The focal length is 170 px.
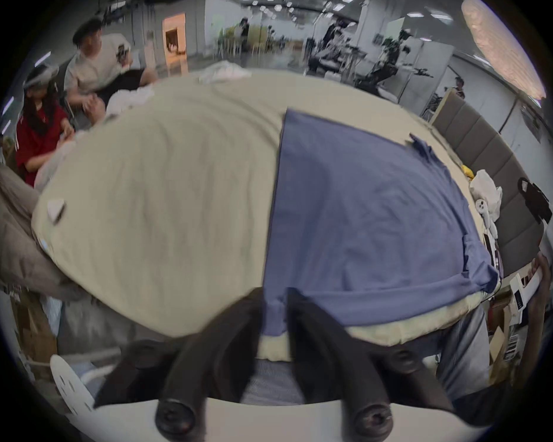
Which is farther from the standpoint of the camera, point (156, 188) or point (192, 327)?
point (156, 188)

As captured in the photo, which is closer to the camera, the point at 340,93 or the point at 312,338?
the point at 312,338

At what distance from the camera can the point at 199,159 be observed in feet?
0.862

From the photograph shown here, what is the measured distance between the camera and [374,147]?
0.353m

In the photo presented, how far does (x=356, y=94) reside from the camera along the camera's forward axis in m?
0.616

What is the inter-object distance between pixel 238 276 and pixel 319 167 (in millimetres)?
219

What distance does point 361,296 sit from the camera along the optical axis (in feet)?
0.575

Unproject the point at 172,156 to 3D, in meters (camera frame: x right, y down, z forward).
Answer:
(-0.198, -0.123, 0.264)

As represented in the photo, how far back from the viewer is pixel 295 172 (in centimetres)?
26.5

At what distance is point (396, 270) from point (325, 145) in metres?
0.272

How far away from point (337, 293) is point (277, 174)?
0.635 ft

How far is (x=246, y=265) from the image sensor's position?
0.618 ft

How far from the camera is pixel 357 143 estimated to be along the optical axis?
1.132ft

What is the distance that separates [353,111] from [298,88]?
0.758ft

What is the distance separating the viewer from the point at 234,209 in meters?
0.222

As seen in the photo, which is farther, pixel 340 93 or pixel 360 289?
pixel 340 93

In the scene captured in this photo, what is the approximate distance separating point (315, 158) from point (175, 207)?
251 mm

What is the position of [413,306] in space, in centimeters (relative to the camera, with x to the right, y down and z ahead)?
(19.6, 12.3, 16.5)

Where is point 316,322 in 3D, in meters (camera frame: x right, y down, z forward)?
(0.019, 0.048, 0.069)

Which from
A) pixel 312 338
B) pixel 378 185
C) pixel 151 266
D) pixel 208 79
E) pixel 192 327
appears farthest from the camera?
pixel 208 79

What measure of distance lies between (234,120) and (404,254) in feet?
1.419

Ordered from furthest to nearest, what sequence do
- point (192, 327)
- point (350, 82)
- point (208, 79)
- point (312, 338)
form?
point (350, 82)
point (208, 79)
point (192, 327)
point (312, 338)

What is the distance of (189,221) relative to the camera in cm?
20.6
